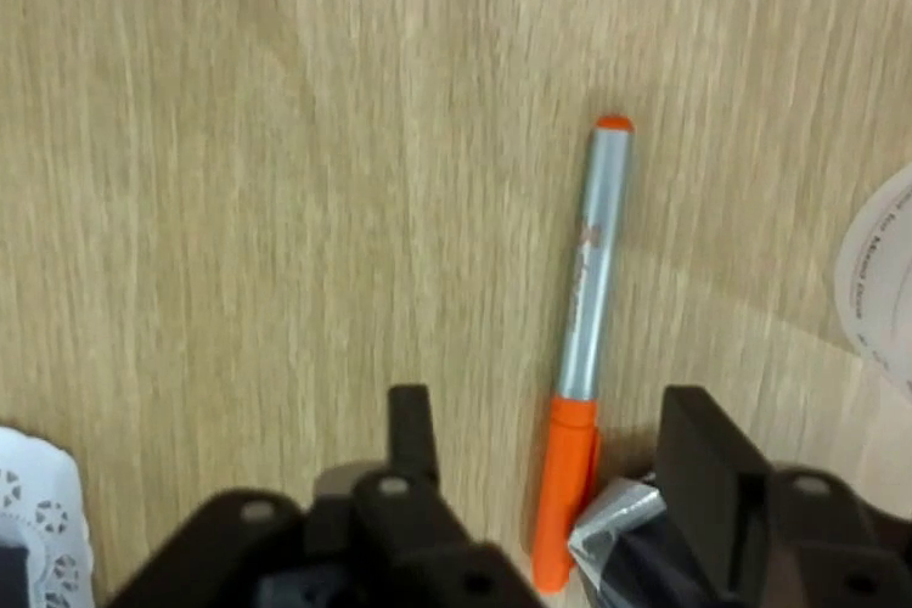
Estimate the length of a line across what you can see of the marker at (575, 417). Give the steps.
Actual size: about 13.7 cm
Opposite edges: (553, 591), (614, 116)
Apparent size = sqrt((614 - 553)^2 + (591 - 116)^2) = 479 px
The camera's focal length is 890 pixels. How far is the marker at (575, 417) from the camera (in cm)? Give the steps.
Depth = focal length * actual size / apparent size = 890 * 13.7 / 479 = 25.5 cm
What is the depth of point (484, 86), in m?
0.22
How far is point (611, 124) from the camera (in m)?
0.22
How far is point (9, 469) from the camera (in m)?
0.26
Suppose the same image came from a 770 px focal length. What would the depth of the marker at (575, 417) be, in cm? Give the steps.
Depth = focal length * actual size / apparent size = 770 * 13.7 / 479 = 22.0 cm
